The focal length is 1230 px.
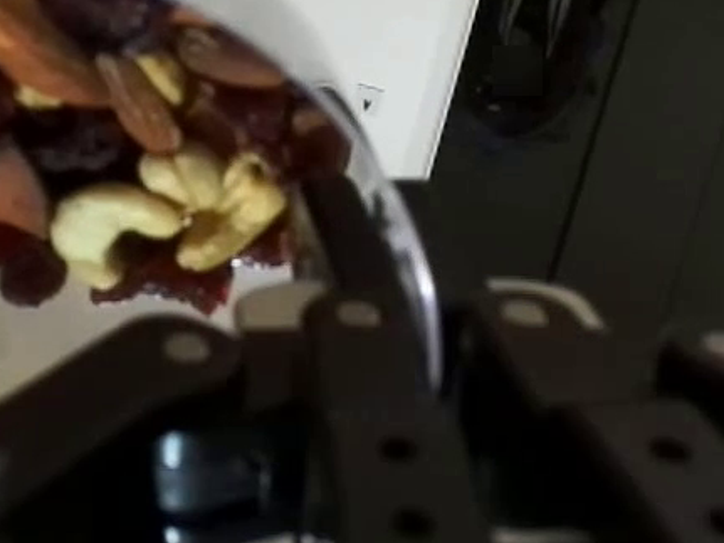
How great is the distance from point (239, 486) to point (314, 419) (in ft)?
0.087

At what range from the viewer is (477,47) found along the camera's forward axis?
3.417 metres

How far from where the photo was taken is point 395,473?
9.8 centimetres

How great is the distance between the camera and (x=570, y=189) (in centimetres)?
448.8

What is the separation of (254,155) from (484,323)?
4.5 cm

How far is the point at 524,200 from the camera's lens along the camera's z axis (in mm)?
4502

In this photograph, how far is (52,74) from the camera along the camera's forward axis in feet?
0.531

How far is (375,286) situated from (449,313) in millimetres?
11

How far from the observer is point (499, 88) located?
3445 millimetres

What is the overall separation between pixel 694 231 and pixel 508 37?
142.6 centimetres

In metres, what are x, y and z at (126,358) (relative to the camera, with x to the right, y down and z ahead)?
(-0.022, 0.008, 0.117)

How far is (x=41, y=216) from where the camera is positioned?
0.170 m

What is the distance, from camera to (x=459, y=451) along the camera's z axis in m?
0.105

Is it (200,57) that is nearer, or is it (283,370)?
(283,370)

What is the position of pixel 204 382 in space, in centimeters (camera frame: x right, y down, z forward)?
(-1.5, 1.1, 11.9)

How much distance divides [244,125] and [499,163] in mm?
4353

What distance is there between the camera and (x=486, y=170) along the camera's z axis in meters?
4.483

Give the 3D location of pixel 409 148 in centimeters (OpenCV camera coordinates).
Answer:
(8.1, -22.2, 224.5)
